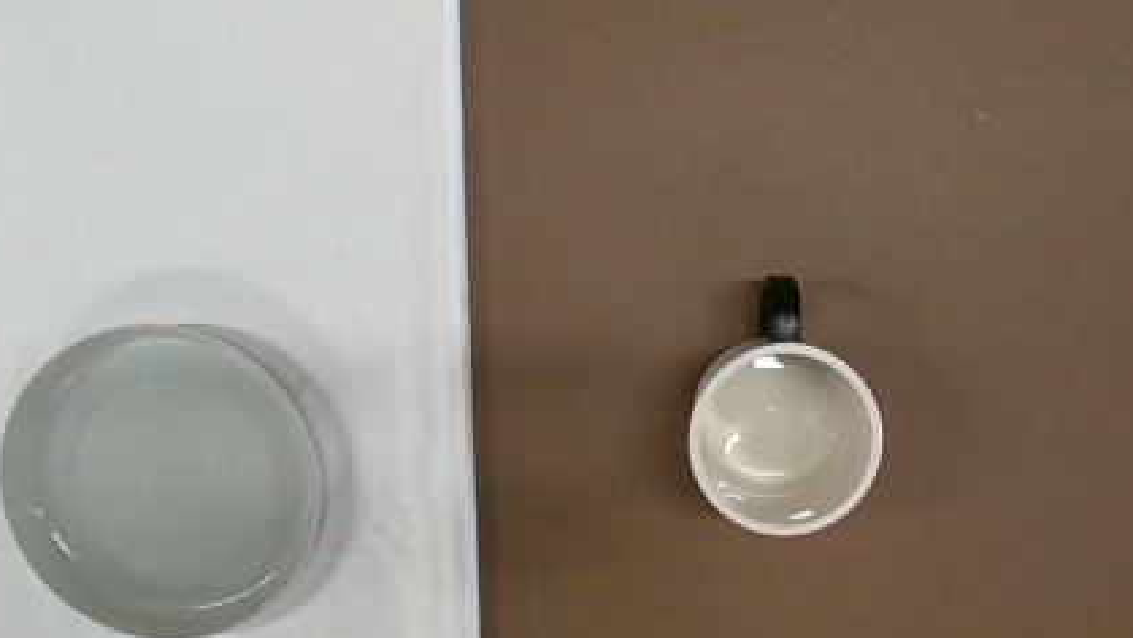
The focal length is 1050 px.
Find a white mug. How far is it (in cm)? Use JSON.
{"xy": [788, 442], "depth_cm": 58.7}
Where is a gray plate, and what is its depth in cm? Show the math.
Pixel: (163, 482)
Endpoints: (89, 335), (234, 625)
Size in the image = √((234 - 89)² + (625 - 335)²) = 324 px
Real size ≈ 18.6 cm
Distance = focal length · real size / size in the image = 1050 · 18.6 / 324 = 60.3 cm
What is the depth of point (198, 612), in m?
0.608
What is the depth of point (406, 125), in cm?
57.3
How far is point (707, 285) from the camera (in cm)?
58.4
